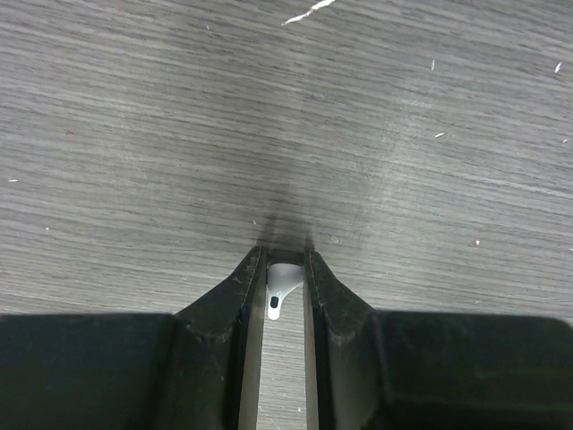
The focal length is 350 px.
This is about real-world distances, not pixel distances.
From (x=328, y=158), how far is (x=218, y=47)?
5.2cm

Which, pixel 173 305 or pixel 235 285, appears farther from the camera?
pixel 173 305

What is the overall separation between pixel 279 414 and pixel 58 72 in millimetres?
200

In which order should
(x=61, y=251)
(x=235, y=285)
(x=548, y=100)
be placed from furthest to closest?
(x=61, y=251) > (x=548, y=100) > (x=235, y=285)

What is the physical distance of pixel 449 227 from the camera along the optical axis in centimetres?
14.5

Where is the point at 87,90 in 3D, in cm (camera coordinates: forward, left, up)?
(11.6, 6.6, 4.2)

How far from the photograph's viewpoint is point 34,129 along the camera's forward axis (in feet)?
0.399

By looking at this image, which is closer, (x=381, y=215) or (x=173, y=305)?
(x=381, y=215)

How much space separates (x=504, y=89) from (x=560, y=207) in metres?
0.059

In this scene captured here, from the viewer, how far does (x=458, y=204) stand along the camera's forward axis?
0.140 meters

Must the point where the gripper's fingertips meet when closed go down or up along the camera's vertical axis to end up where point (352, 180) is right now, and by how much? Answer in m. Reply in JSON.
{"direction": "up", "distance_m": 0.031}

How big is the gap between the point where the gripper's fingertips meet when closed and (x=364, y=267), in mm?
37

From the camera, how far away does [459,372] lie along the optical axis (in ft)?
0.103

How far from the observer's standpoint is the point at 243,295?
9.3 centimetres

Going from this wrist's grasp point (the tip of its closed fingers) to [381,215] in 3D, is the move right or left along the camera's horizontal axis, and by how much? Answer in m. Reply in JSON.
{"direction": "right", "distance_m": 0.041}

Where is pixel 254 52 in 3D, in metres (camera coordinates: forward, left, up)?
(0.112, 0.010, 0.052)

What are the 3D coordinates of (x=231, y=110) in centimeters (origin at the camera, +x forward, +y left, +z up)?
(12.0, 1.9, 3.6)

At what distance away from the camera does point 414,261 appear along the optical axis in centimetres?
15.3

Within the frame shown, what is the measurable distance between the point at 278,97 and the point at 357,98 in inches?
1.05

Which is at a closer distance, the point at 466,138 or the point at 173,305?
the point at 466,138

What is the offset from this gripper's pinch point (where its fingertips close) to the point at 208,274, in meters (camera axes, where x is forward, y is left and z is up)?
(0.004, 0.032, -0.009)

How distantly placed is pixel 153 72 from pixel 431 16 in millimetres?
90

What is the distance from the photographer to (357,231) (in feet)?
0.475

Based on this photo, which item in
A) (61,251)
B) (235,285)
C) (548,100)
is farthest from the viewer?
(61,251)

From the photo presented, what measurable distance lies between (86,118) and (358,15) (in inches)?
3.80

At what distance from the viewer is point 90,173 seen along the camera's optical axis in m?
0.130

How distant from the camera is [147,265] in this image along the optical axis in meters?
0.151
